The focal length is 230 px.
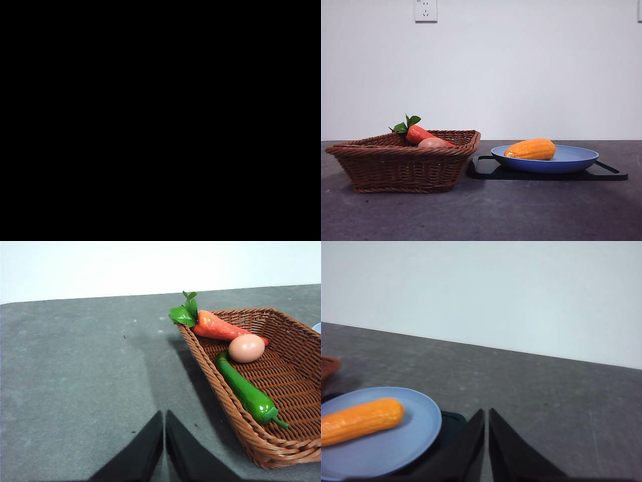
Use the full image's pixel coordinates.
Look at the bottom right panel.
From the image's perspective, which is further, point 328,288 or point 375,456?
point 328,288

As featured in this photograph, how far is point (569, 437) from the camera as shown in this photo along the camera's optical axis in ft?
1.34

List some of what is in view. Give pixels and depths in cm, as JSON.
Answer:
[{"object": "corn", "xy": [360, 420], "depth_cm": 32.8}, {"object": "plate", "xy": [416, 432], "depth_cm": 36.0}]

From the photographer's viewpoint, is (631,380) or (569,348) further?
(569,348)

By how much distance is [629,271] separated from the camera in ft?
2.05

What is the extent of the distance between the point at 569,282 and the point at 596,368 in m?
0.28

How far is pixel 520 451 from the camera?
78 millimetres

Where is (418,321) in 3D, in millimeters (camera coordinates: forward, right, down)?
(758, -226, -133)

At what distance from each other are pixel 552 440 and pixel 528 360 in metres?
0.34

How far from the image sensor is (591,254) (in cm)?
62.0

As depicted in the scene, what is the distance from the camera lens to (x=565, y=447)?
387mm

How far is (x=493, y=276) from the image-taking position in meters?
0.67

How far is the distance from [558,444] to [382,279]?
0.69 metres

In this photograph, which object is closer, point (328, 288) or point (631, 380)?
point (631, 380)

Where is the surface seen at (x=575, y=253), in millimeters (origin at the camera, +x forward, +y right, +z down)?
(625, 246, -294)

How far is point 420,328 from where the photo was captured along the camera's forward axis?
76.8 cm

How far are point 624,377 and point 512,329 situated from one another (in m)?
0.36

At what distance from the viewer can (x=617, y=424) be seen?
0.46 m
